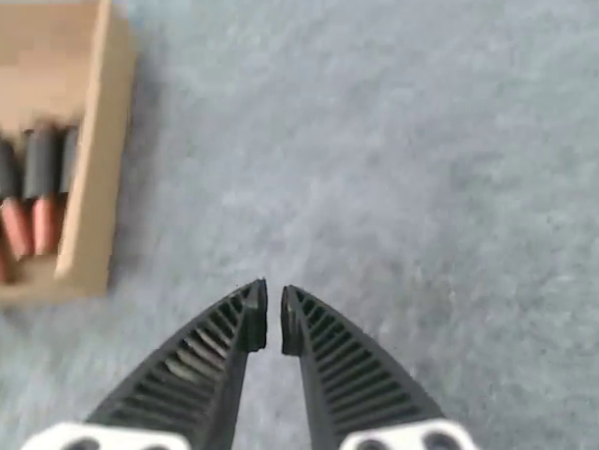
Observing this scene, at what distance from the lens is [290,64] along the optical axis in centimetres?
27.2

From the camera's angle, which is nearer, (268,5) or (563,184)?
(563,184)

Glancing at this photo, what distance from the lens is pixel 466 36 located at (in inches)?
10.75

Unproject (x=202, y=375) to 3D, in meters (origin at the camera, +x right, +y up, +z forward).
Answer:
(-0.020, -0.031, 0.091)

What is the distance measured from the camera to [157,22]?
29.4cm

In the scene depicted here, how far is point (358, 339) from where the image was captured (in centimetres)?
10.2

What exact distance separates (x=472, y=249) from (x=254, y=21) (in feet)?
0.657

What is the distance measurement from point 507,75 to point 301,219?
15.1cm

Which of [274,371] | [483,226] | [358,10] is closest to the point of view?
[274,371]

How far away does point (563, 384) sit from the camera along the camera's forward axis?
0.592 ft

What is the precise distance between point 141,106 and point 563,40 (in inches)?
10.18

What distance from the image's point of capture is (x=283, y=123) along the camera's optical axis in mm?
253

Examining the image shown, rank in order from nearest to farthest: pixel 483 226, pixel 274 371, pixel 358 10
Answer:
pixel 274 371, pixel 483 226, pixel 358 10

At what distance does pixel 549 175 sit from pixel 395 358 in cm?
12.7

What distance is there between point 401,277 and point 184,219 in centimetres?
11.3

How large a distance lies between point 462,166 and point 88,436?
0.690ft

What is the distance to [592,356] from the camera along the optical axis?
18.5cm

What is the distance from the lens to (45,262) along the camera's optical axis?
0.730 ft

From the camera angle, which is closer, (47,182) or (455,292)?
(455,292)

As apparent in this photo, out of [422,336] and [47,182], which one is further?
[47,182]

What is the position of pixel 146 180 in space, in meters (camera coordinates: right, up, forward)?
(-0.083, 0.024, 0.241)

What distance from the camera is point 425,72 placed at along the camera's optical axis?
0.263 metres

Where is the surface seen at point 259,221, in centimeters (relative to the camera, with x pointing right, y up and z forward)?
(-2.0, 0.2, 22.4)
